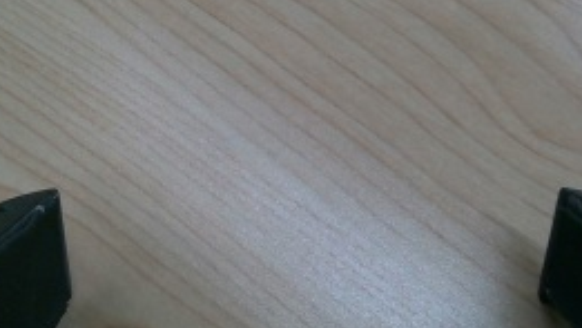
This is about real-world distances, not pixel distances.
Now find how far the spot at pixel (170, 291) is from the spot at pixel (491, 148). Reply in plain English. Going straight from the spot at pixel (491, 148) to the spot at pixel (170, 291) covers 7.9 cm.
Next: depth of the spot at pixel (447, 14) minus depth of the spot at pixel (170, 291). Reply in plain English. The spot at pixel (447, 14) is farther from the camera than the spot at pixel (170, 291) by 3.3 cm.
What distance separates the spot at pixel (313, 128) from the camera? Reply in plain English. The spot at pixel (313, 128) lies at roughly 11.6 cm from the camera.
